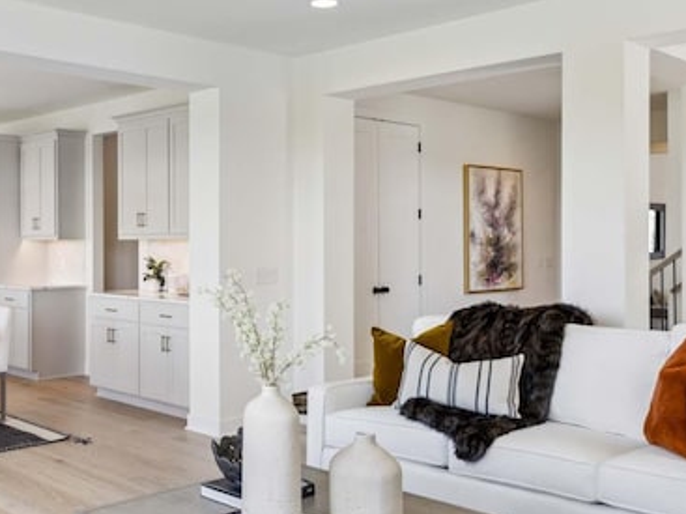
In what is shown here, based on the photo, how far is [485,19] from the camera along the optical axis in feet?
16.2

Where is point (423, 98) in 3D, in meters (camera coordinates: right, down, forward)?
(0.70, -1.41, 7.60)

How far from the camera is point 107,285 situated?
7.54m

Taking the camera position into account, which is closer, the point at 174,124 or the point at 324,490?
the point at 324,490

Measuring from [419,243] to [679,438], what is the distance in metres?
4.59

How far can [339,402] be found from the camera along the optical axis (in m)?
4.14

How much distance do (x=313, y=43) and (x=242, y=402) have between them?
7.99ft

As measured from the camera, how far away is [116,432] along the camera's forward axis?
5.53 metres

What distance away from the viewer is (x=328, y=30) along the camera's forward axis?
521cm

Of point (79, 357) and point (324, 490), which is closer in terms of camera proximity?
point (324, 490)

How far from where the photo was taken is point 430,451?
370cm

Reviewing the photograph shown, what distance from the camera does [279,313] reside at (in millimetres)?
2386

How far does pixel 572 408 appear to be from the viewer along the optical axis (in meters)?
3.84

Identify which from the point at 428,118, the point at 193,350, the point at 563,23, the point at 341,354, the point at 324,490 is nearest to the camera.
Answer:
the point at 341,354

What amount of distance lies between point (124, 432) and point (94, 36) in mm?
2582

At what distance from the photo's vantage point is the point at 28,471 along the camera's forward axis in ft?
14.8

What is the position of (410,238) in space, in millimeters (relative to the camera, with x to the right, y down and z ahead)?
(585, -165, 7587)

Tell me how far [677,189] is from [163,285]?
4.81 m

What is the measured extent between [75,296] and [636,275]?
5.18m

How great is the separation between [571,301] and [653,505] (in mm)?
1666

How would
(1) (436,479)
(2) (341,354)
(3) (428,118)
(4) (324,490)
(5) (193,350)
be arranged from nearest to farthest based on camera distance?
(2) (341,354) < (4) (324,490) < (1) (436,479) < (5) (193,350) < (3) (428,118)

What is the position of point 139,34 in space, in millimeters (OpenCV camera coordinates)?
(-1219, -1334, 4961)
